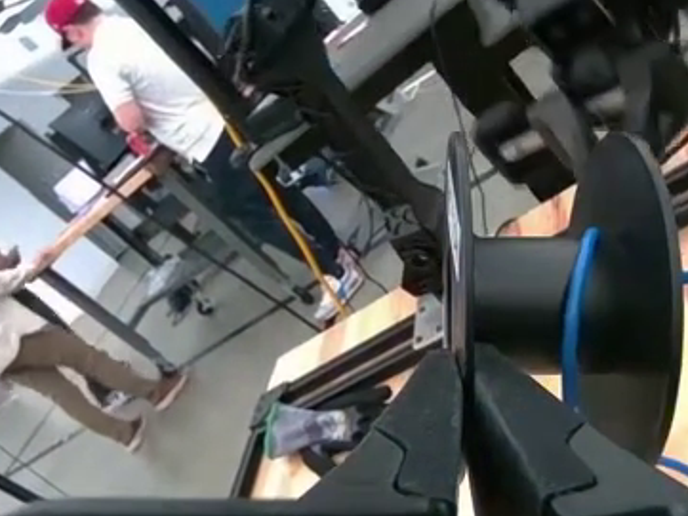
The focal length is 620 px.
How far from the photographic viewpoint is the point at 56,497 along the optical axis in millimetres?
3367

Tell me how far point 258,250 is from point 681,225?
2.655 meters

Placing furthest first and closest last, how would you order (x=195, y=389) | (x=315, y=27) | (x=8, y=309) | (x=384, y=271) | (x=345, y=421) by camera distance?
(x=195, y=389) > (x=8, y=309) > (x=384, y=271) > (x=345, y=421) > (x=315, y=27)

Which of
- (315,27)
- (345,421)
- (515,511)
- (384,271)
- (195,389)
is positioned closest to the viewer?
(515,511)

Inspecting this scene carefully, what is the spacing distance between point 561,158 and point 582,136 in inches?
1.30

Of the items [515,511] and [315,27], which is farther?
[315,27]

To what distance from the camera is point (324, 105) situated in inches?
22.54

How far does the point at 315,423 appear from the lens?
76.9cm

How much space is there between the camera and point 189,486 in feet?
8.518

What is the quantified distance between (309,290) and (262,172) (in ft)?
6.520

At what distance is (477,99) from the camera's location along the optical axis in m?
0.999

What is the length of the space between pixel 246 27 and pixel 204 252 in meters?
3.078

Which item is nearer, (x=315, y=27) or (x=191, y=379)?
(x=315, y=27)

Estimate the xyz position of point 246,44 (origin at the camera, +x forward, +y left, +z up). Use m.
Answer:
(0.533, 0.080, 0.180)

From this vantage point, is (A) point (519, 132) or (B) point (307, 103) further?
(B) point (307, 103)

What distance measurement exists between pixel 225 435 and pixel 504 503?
275.6 centimetres

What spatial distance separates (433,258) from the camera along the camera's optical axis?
2.122ft

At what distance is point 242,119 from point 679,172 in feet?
2.363

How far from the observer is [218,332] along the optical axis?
359.3 cm

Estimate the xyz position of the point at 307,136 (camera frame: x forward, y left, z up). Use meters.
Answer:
(1.031, 0.057, 0.201)

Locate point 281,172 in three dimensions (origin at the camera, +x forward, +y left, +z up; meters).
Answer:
(1.117, 0.108, 0.152)

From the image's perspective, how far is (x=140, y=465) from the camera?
10.046ft

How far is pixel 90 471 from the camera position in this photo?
3422mm
